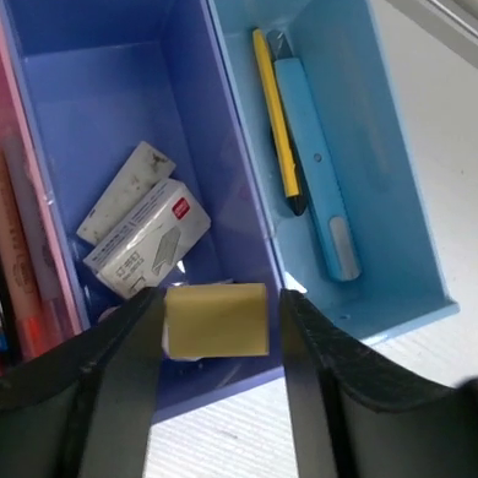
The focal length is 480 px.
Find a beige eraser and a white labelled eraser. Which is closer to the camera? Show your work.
Beige eraser: at (212, 319), depth ≈ 14.0 cm
White labelled eraser: at (146, 166), depth ≈ 23.3 cm
Depths: 14.0 < 23.3
Closer to the camera: beige eraser
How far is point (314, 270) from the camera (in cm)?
26.3
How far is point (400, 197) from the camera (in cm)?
21.8
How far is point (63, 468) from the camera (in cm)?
6.7
